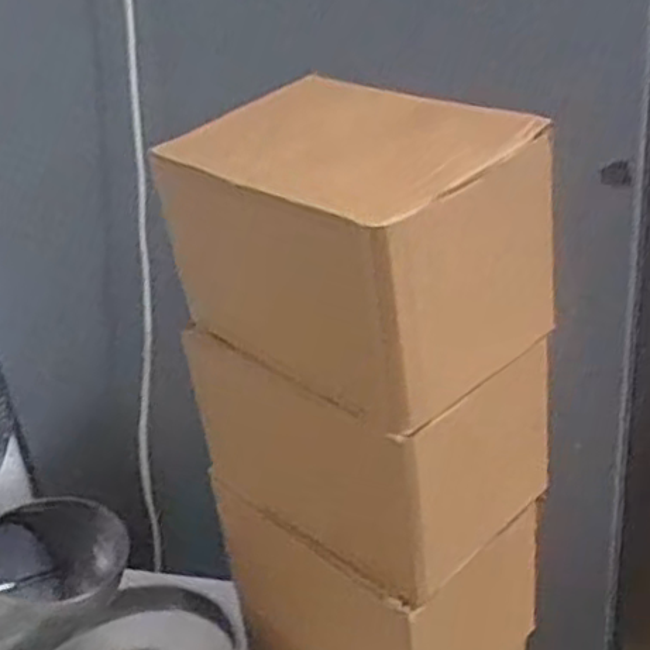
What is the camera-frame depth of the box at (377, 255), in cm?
52.3
